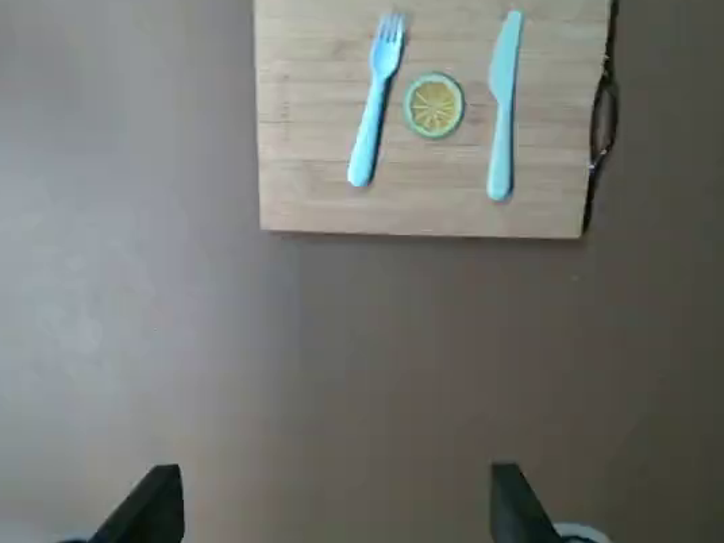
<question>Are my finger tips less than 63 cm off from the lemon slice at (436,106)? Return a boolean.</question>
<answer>True</answer>
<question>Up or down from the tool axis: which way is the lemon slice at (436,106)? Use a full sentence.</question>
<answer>In the gripper frame, pointing straight at the lemon slice at (436,106) requires the gripper to move up.</answer>
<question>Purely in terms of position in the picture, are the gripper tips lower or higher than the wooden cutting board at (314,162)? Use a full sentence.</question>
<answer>The gripper tips are lower in the picture.</answer>
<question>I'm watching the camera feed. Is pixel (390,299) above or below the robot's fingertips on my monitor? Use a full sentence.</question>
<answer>In the photo, pixel (390,299) is above the robot's fingertips.</answer>
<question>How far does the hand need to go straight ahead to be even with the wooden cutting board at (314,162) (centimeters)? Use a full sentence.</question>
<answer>The forward offset of the wooden cutting board at (314,162) from the gripper's fingertips along the gripper's axis is 38.6 cm.</answer>
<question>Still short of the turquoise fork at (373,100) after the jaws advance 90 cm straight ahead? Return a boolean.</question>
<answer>False</answer>
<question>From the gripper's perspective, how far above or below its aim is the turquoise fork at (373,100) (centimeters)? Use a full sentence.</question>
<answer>To line the gripper up with the turquoise fork at (373,100) in its own frame, it must move 19.1 cm up.</answer>
